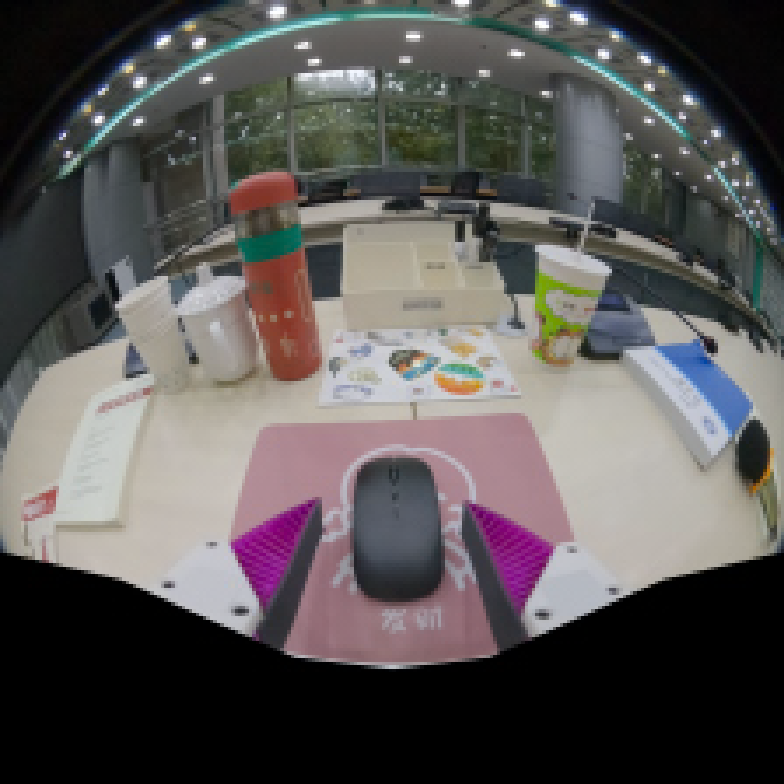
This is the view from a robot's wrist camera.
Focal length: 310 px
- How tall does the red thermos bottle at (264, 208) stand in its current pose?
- Roughly 21.6 centimeters.
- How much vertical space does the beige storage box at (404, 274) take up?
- Roughly 11.4 centimeters.
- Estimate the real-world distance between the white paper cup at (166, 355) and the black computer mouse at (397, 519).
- Roughly 32.4 centimeters.
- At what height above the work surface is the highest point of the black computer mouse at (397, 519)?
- Roughly 2.8 centimeters.
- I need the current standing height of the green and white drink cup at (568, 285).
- Roughly 13.3 centimeters.
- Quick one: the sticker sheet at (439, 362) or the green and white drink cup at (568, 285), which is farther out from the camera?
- The sticker sheet.
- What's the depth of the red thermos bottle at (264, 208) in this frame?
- Roughly 21.5 centimeters.
